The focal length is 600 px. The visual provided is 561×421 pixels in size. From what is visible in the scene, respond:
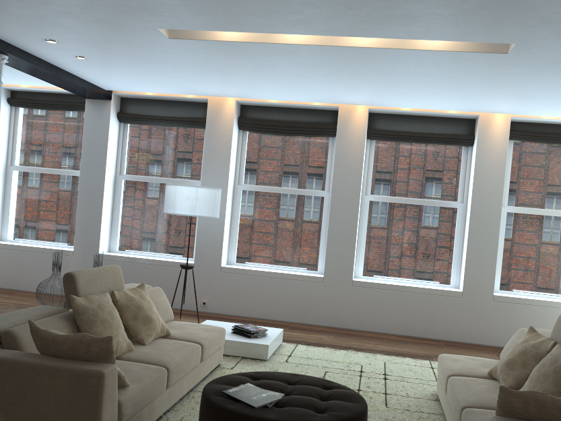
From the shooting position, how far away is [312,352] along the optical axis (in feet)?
21.0

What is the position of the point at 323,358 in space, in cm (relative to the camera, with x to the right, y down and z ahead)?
(45, 154, 620)

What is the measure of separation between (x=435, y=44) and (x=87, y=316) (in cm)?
357

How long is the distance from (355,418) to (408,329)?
15.4ft

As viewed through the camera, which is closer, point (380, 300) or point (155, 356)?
point (155, 356)

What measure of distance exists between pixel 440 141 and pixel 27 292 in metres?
6.34

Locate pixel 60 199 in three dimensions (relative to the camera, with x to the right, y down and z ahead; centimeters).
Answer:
(-336, -17, 914)

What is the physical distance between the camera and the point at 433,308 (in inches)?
310

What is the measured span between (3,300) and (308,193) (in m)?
4.39

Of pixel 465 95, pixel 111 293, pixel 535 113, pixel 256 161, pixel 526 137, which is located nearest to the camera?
pixel 111 293

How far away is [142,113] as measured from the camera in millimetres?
8885

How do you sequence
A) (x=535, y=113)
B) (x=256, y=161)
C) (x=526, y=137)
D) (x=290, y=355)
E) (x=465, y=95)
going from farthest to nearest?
(x=256, y=161)
(x=526, y=137)
(x=535, y=113)
(x=465, y=95)
(x=290, y=355)

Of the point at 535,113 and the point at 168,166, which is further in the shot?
the point at 168,166

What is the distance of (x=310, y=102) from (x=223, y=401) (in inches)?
214

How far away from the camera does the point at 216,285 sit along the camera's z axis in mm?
8364

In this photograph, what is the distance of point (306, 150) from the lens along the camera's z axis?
8.57m

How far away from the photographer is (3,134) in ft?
30.0

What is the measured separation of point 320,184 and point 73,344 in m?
5.70

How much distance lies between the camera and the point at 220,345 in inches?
213

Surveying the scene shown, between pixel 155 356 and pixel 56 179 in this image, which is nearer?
pixel 155 356

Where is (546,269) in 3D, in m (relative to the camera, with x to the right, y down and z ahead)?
(3.57, 0.79, 7.97)

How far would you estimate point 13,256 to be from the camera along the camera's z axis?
8888mm

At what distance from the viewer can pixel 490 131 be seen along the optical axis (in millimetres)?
7797
